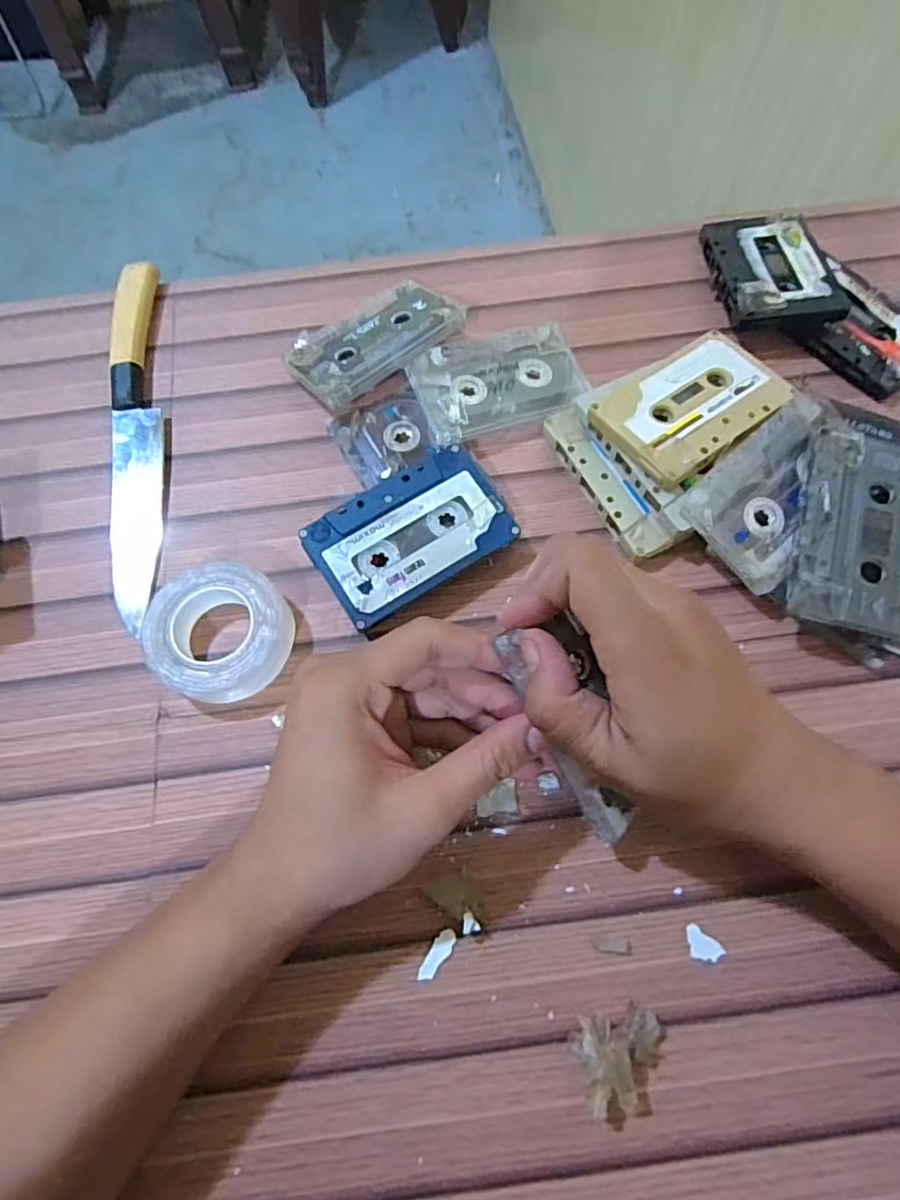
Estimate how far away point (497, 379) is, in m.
0.356
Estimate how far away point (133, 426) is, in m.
0.357
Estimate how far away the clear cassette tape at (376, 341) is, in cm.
37.0
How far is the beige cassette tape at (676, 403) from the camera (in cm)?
33.1
